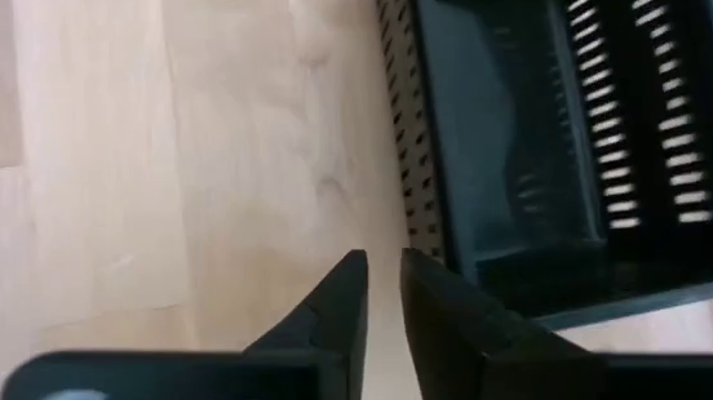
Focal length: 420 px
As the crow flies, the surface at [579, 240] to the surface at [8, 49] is 0.221 m.
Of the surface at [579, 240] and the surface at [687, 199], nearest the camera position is the surface at [687, 199].
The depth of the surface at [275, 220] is 0.147 m.
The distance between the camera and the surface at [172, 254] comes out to 0.136 m.
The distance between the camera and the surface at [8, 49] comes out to 0.129 m.
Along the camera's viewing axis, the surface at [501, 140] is 0.176 m out.
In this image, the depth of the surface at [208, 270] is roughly 0.138 m.
